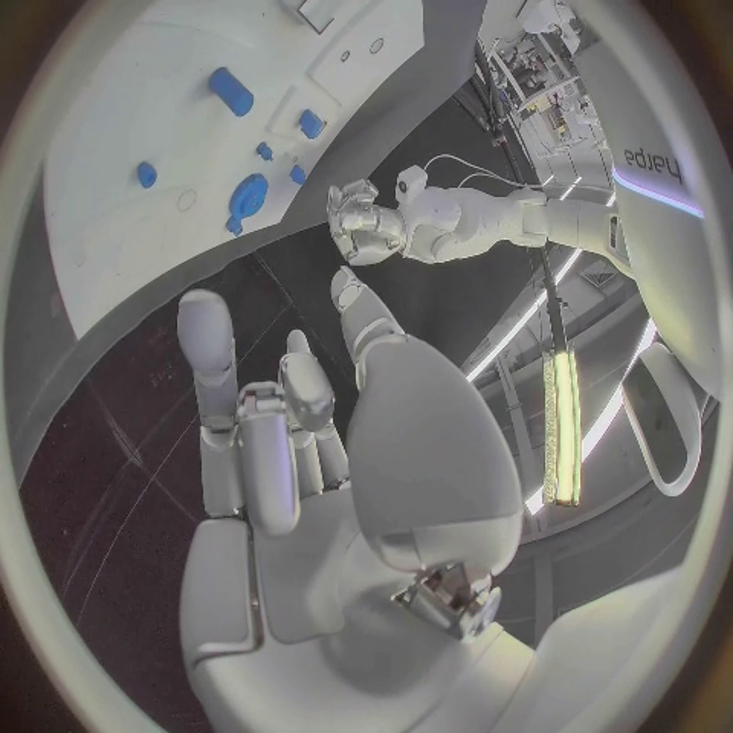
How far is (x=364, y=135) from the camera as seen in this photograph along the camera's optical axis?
34.3 cm

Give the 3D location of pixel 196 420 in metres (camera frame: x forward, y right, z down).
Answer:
(0.582, -0.578, 0.156)

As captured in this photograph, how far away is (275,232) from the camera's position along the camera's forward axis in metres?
0.42

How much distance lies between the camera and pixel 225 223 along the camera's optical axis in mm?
235

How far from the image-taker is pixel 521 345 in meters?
2.84

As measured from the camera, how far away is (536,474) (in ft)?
5.35

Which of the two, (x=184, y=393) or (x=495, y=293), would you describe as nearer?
(x=184, y=393)

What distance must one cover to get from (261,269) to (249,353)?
31.1 cm

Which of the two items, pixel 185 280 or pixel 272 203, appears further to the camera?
pixel 272 203

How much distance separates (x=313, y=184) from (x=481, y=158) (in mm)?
606

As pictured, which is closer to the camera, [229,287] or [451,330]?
[229,287]

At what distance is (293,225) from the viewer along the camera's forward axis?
19.09 inches

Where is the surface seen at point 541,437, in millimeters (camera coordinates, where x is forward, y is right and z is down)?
(2161, 2541, 810)

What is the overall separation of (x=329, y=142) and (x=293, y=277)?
633 millimetres

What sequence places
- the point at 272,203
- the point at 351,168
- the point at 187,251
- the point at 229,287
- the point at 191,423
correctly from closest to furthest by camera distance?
the point at 187,251, the point at 272,203, the point at 351,168, the point at 191,423, the point at 229,287

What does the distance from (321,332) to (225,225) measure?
0.72 m

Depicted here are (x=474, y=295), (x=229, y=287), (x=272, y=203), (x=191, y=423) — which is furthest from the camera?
(x=474, y=295)

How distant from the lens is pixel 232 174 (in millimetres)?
175

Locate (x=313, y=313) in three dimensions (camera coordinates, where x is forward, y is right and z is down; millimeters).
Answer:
(926, -213, -191)

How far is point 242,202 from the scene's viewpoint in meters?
0.21

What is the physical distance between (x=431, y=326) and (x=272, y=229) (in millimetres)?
976

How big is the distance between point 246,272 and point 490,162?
1.02m

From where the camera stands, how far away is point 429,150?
0.54 m
